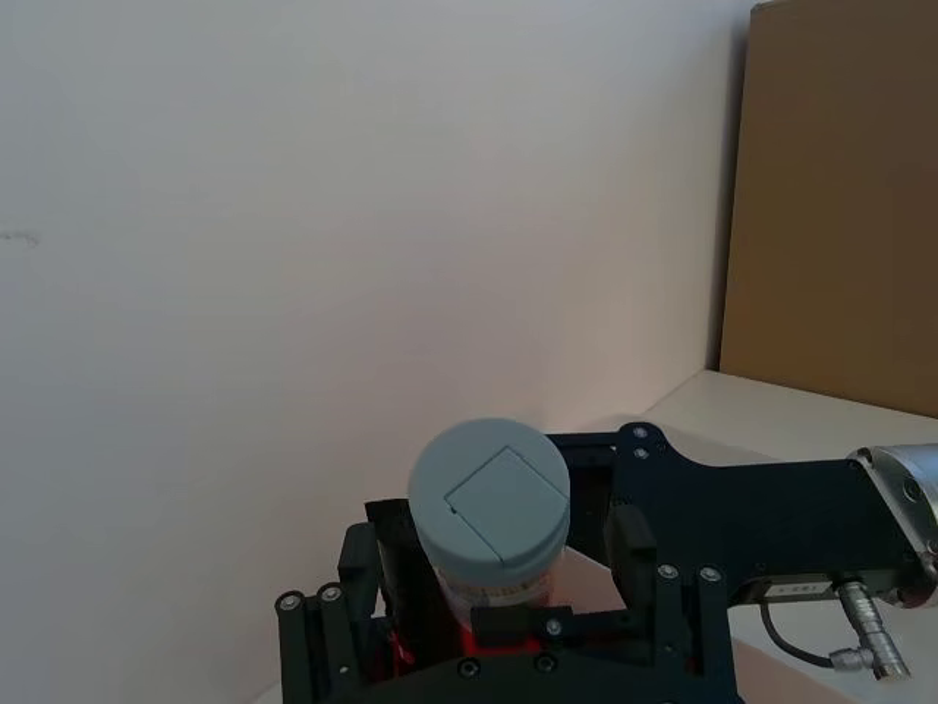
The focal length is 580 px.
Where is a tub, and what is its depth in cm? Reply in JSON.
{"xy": [487, 506], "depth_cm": 17.0}
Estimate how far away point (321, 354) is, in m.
0.411
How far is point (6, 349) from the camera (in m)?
0.281
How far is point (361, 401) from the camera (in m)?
0.445
